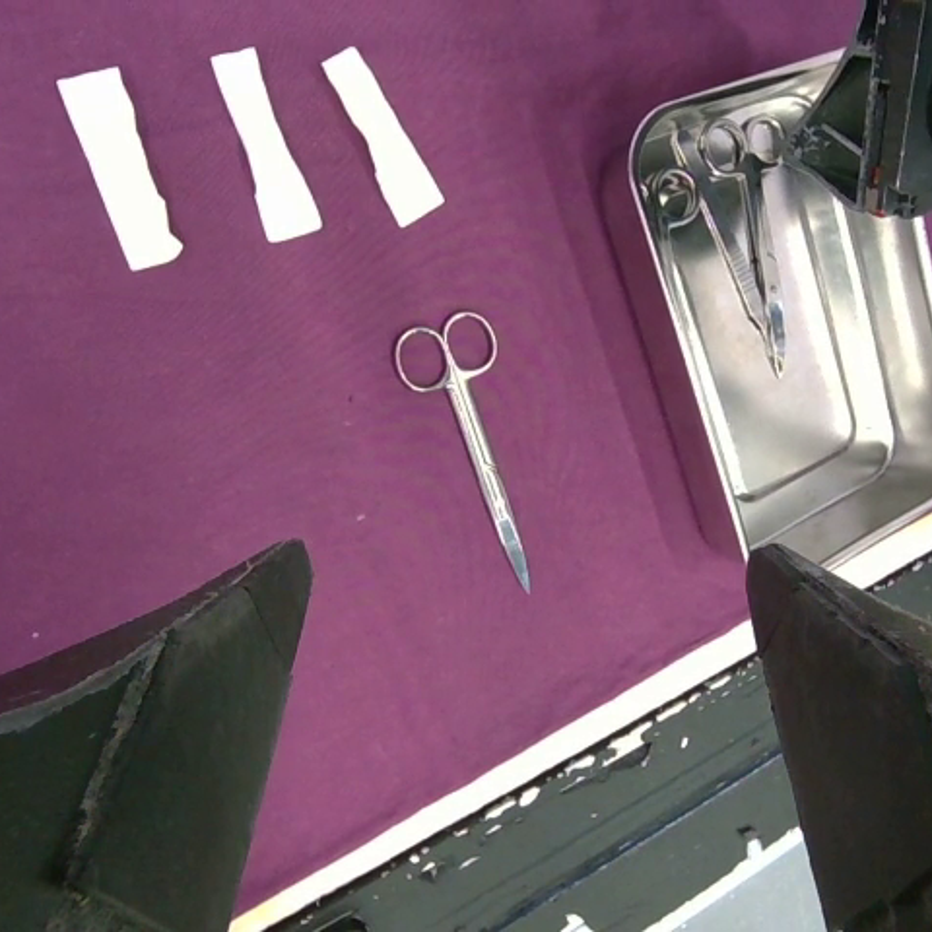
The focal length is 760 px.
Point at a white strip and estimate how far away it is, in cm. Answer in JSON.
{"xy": [98, 105], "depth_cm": 28.4}
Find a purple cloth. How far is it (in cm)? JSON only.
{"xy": [115, 432], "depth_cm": 30.0}
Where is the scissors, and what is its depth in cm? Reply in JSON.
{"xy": [457, 377], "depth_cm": 34.9}
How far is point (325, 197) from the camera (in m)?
0.319
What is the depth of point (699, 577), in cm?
41.4
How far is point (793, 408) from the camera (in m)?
0.426
